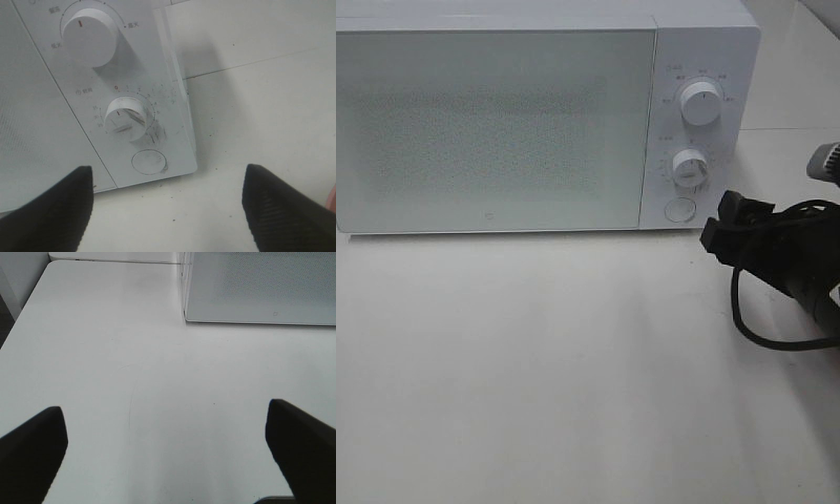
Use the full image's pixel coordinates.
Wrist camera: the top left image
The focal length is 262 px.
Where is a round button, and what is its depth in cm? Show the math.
Pixel: (149, 161)
Endpoints: (132, 165), (165, 159)
Span in pixels = √((165 - 132)² + (165 - 159)²) = 34 px
Real span ≈ 3.5 cm
Distance = focal length × real span / span in pixels = 262 × 3.5 / 34 = 27.0 cm
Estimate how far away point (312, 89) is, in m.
0.38
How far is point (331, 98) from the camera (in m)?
0.35
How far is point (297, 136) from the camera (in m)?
0.31
